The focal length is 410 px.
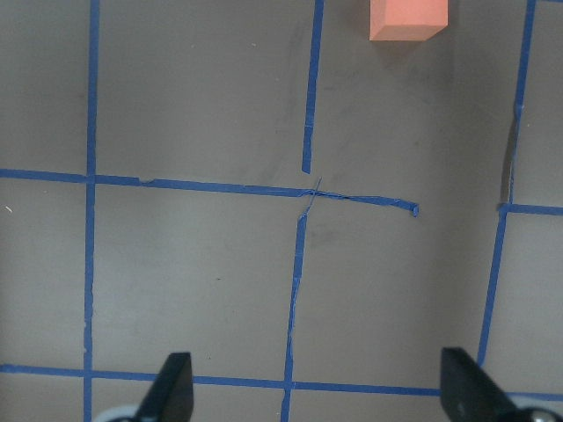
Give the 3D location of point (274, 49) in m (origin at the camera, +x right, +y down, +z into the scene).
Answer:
(-0.009, -0.180, 0.450)

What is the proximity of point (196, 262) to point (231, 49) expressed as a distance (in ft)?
0.802

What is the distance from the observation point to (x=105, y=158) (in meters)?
0.462

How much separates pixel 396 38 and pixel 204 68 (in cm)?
21.1

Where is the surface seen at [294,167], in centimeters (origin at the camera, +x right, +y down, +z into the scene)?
(1.3, -5.2, 46.8)

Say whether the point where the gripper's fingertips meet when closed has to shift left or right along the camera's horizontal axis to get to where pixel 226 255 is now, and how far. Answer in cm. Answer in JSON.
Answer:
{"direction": "left", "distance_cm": 7.8}

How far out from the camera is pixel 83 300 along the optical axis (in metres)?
0.484

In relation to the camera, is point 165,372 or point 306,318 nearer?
point 165,372

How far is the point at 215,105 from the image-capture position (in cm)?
45.7

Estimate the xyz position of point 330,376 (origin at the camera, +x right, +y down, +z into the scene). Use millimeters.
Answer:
(59, 203, 505)

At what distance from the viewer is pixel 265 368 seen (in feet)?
1.645

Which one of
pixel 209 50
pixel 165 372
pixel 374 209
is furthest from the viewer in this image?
pixel 374 209

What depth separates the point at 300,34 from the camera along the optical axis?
1.473 ft

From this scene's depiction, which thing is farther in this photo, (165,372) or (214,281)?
(214,281)

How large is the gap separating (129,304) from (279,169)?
240 millimetres

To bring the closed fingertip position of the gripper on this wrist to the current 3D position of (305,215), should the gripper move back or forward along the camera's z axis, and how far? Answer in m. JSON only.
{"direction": "forward", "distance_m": 0.316}

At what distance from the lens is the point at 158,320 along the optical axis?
0.490 metres

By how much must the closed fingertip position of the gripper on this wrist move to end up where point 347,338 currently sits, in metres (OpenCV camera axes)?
(0.066, 0.096, 0.338)

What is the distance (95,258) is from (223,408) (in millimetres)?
241

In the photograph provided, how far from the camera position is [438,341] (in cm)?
50.2

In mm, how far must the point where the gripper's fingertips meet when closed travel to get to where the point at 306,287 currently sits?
330

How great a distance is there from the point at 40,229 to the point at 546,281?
0.605m

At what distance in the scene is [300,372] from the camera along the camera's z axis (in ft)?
1.651

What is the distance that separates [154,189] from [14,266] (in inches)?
7.48

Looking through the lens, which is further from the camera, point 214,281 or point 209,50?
point 214,281

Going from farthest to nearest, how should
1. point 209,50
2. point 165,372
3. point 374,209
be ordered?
point 374,209, point 209,50, point 165,372

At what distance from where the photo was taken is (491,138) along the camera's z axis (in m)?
0.469
